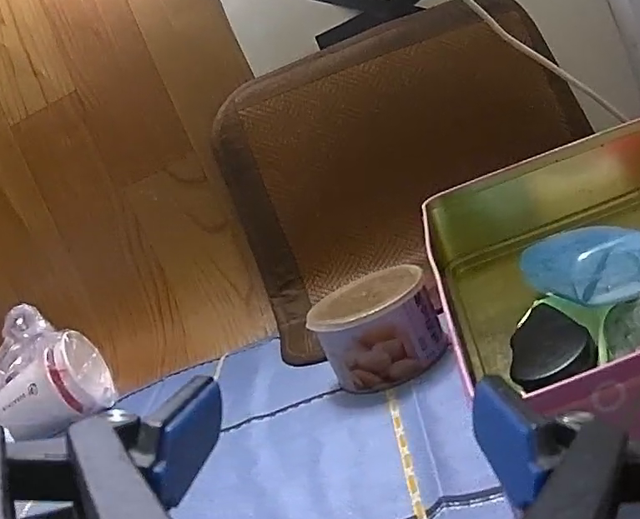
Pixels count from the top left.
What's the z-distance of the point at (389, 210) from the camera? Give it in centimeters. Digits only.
60.5
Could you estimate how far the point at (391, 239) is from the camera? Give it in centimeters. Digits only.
60.7
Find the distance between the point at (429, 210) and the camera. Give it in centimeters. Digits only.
47.0
